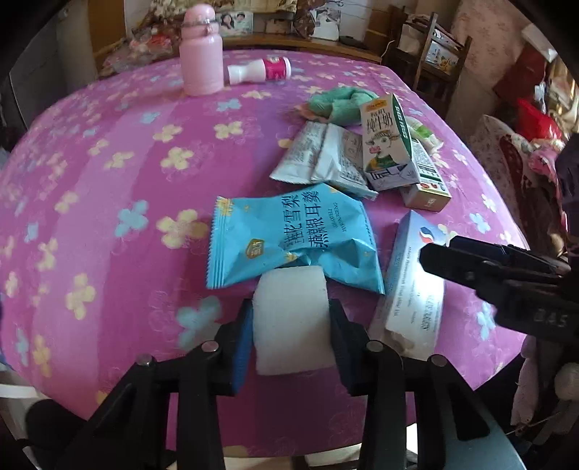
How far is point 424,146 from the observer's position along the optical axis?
0.853 ft

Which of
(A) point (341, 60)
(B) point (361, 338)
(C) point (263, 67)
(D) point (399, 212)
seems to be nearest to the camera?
(B) point (361, 338)

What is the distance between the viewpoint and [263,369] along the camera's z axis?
102mm

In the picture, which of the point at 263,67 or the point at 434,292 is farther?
the point at 263,67

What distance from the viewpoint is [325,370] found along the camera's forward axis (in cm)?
12.6

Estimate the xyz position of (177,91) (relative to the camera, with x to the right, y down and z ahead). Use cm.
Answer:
(-21.0, -29.5, 30.0)

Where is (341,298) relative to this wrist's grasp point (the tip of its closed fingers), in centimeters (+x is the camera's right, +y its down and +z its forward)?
(3.7, 0.0, 1.9)

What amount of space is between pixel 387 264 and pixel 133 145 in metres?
0.323

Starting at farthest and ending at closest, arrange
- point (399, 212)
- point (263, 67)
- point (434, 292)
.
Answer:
1. point (263, 67)
2. point (399, 212)
3. point (434, 292)

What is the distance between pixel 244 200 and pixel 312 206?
0.161ft

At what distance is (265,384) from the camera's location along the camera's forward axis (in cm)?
11.9

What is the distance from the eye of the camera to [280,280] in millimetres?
122

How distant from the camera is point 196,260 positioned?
154 mm

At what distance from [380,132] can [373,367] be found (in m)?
0.204

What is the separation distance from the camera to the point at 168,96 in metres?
0.288

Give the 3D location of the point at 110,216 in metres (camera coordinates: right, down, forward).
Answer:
(-0.173, -0.031, 0.163)

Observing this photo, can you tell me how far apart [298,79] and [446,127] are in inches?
13.73

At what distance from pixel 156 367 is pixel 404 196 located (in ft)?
0.779

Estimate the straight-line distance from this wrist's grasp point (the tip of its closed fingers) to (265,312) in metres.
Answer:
0.023

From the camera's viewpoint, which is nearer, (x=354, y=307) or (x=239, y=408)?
(x=239, y=408)

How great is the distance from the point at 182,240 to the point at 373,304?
0.152m

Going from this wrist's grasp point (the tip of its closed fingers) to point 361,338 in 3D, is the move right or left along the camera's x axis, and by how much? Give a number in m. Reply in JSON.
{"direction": "right", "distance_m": 0.031}

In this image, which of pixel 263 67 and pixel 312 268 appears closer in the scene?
pixel 312 268

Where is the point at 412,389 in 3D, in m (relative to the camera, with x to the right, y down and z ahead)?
(0.047, 0.054, 0.062)

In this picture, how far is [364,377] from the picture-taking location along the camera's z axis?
0.214ft

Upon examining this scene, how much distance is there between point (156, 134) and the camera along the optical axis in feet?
0.742

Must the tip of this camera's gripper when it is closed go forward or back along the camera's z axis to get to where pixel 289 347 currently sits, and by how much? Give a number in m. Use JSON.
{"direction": "back", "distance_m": 0.027}
